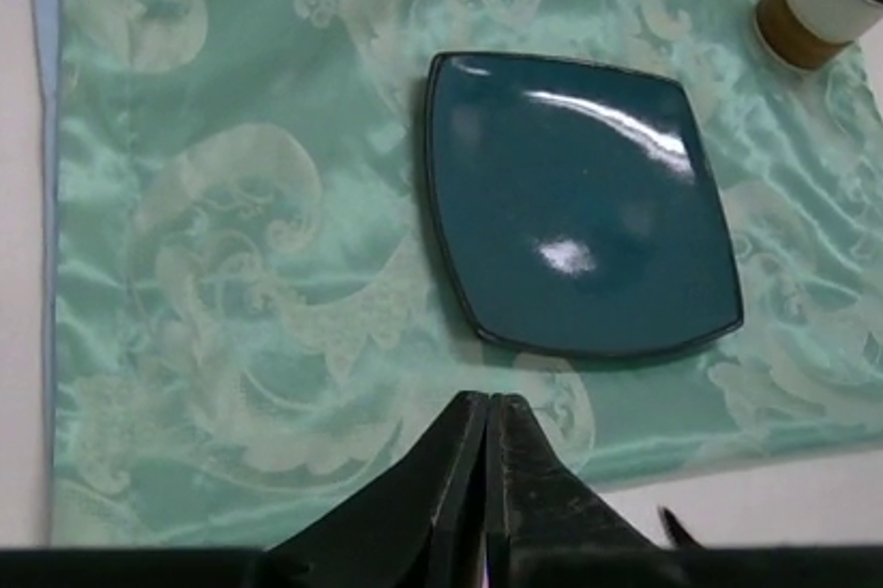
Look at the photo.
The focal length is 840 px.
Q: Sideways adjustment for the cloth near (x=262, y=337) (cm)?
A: 11.1 centimeters to the left
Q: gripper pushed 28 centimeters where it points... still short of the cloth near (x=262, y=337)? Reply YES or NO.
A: NO
